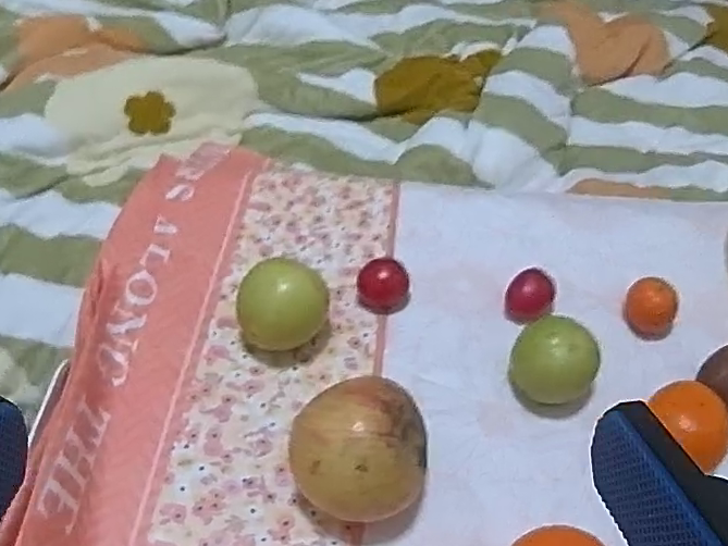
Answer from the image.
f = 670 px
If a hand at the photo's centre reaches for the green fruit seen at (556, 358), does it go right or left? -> Right.
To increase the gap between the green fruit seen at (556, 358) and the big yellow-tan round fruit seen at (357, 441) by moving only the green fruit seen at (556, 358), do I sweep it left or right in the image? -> Right.
